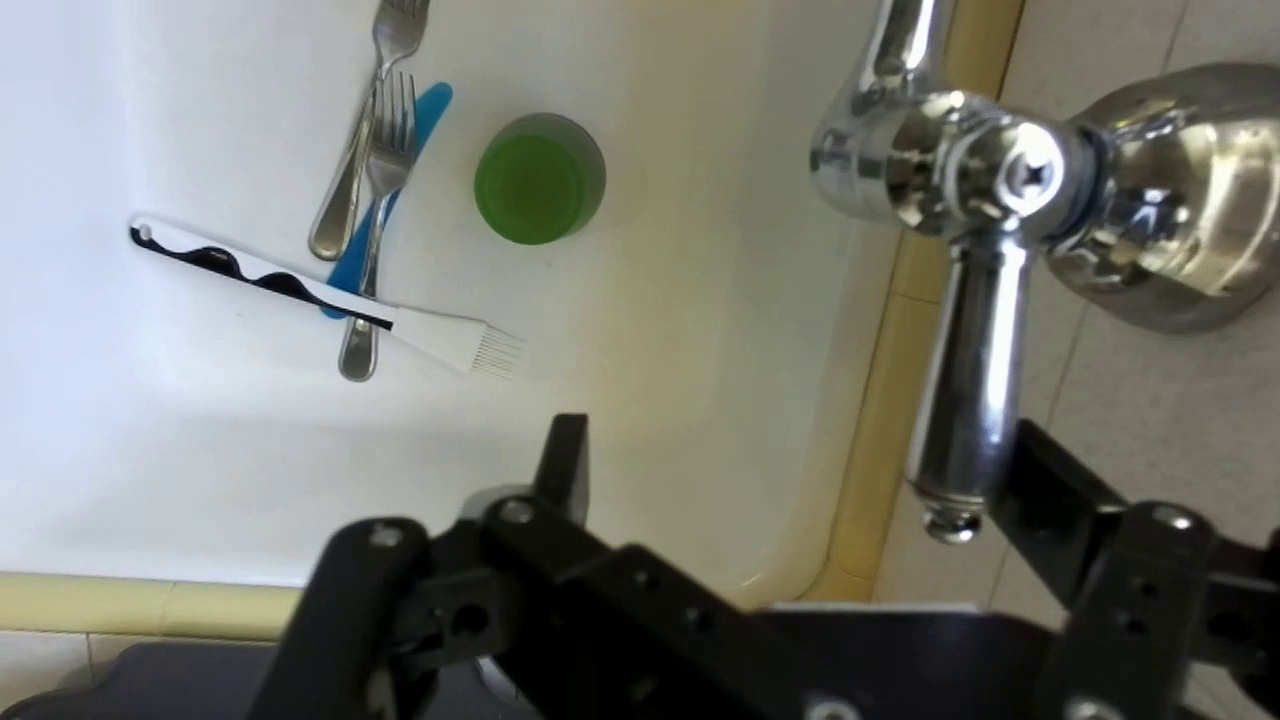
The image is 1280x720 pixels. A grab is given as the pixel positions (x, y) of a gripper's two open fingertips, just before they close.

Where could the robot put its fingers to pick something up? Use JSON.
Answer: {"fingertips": [[475, 136], [596, 223]]}

